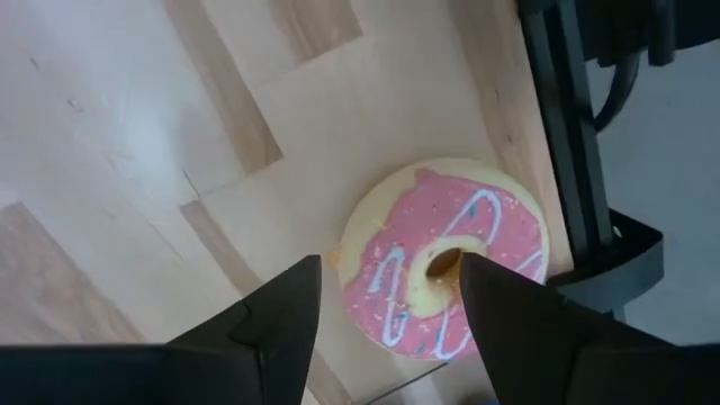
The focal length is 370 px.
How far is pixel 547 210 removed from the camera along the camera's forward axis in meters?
0.163

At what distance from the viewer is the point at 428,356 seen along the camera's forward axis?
0.141 m

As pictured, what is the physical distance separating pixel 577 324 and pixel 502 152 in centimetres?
9.7

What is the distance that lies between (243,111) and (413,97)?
0.200 feet

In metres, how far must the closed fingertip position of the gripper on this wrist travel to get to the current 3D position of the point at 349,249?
0.025

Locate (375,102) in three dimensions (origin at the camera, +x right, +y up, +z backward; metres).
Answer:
(0.005, 0.037, -0.132)

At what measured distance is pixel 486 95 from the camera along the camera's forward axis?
13.9 cm

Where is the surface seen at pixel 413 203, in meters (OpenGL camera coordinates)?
(0.017, 0.001, -0.119)

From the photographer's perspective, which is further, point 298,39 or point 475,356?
point 475,356

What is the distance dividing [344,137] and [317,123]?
11 millimetres

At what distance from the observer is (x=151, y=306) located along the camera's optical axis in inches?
5.70

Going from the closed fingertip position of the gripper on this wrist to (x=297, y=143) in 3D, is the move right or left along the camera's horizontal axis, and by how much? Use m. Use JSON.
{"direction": "left", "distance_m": 0.034}

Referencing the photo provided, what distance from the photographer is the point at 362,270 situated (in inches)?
4.90

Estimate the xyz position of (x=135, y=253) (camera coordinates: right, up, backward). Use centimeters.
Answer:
(-8.5, -1.8, -13.6)

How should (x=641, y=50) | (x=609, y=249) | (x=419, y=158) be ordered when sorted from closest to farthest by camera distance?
(x=641, y=50) → (x=419, y=158) → (x=609, y=249)

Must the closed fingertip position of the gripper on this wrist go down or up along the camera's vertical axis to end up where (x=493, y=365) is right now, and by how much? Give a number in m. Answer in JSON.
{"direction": "down", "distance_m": 0.019}

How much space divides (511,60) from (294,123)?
8.4 cm

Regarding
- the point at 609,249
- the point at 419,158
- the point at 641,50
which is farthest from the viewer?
the point at 609,249

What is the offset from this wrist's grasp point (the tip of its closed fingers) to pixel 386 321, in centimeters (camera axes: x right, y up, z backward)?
(-0.1, -2.2, -2.1)

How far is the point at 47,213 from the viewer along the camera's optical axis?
0.125 m

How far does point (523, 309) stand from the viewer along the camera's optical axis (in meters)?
0.073

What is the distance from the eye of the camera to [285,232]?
0.144m

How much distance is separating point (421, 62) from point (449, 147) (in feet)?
0.112

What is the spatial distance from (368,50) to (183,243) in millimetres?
98

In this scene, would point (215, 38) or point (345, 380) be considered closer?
point (215, 38)

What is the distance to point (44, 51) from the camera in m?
0.109
